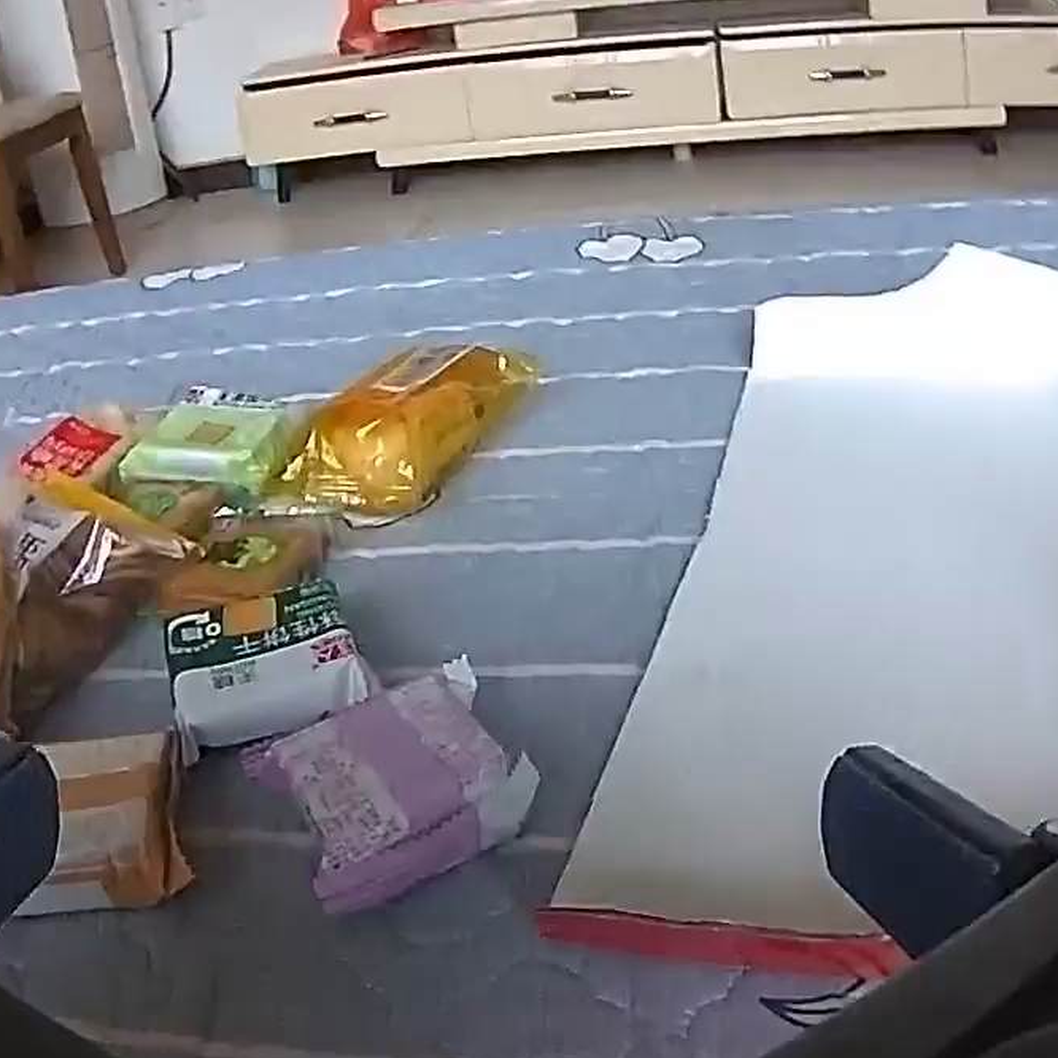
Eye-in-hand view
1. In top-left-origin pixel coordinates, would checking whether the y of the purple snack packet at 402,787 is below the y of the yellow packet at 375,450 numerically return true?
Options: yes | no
no
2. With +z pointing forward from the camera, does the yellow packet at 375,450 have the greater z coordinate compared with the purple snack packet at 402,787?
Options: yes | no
yes
